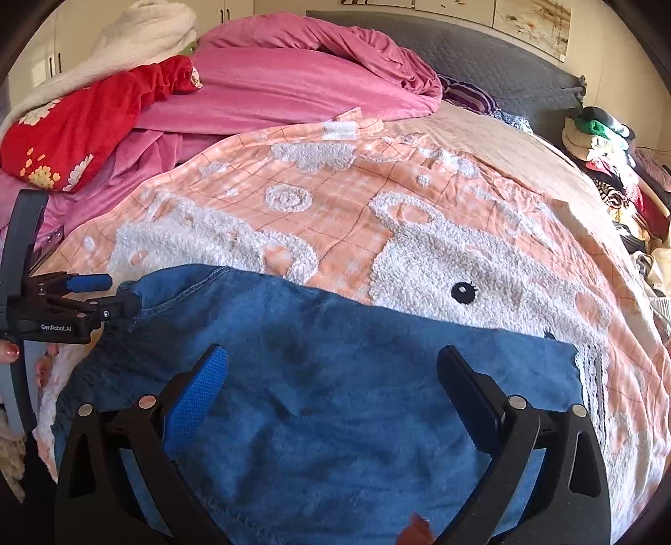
Query: Check whether the distance from the camera to the peach blanket at pixel [336, 210] exceeds 16 in. (Y/N)
Result: N
Query: I'd like the distance from the camera to the blue pants at pixel [361, 377]. Answer in inches. A rough figure will do. Tell me briefly.
Result: Approximately 6 in.
Query: How far does the point at [295, 383] lie from the point of view of this shot, in inches? A rough figure will do. Tell me briefly.
Result: Roughly 6 in from the viewpoint.
Query: Is it the point at [322, 57] or the point at [352, 154] that's closer to the camera? Tell me briefly.
Result: Looks like the point at [352, 154].
Query: Estimate, in the real 3D scene, the distance from the blue pants at pixel [361, 377] to the point at [322, 57]. Answer in inches. A rough figure will do. Tell me briefly.
Result: roughly 26 in
Query: Given 30 in, is the point at [160, 169] nearer the camera than that? (Y/N)
Result: Y
Query: How much farther away does the point at [272, 177] sit than the point at [321, 288], in inches? A rough figure will do. Tell me briefly.
Result: My estimate is 6 in.
